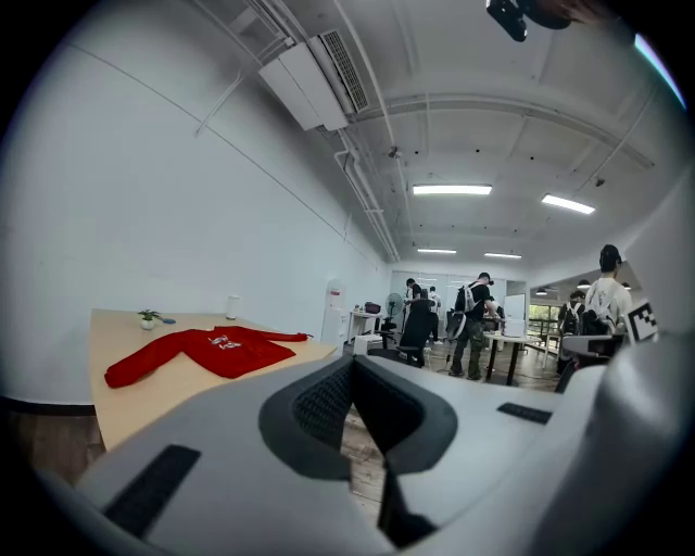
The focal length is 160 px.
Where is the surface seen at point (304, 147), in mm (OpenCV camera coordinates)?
(-611, -1731, 1817)

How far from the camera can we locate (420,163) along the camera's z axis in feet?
8.500

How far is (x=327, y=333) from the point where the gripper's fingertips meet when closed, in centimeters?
257.6

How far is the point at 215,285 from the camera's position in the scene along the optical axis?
1.083m

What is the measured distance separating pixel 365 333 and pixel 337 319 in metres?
2.338

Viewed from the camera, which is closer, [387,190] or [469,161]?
[469,161]

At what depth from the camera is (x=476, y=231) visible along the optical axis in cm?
448.3

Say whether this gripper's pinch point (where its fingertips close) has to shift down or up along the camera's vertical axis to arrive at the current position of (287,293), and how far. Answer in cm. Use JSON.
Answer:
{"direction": "down", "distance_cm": 15.2}

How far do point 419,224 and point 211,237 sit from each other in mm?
5443

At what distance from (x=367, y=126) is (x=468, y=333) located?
357.1cm

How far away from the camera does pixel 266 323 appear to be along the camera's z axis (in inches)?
62.05

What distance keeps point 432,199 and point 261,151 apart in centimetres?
388.7

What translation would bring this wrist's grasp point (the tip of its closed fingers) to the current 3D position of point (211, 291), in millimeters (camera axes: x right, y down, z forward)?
(-1092, 66, 941)

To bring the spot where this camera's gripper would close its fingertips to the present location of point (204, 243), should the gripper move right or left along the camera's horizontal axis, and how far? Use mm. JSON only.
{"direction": "left", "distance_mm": 1100}

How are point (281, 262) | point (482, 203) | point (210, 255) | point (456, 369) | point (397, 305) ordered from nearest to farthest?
point (210, 255) → point (281, 262) → point (456, 369) → point (482, 203) → point (397, 305)

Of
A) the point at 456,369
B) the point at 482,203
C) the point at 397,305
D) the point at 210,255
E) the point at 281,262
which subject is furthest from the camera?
the point at 397,305

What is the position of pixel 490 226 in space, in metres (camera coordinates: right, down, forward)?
(4.324, -1.546, 4.048)

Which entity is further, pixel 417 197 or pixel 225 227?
pixel 417 197

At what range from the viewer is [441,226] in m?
4.882

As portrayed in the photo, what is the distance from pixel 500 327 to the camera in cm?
214.0

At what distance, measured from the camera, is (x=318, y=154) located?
211.9 centimetres

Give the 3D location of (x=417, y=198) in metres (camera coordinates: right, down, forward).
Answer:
(1.697, -1.980, 3.749)

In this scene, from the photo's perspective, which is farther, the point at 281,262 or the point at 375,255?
the point at 375,255

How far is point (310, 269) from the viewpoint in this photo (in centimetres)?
221.9

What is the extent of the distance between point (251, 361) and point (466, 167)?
3.943 m

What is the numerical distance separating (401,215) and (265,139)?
421.8cm

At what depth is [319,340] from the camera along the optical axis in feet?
8.260
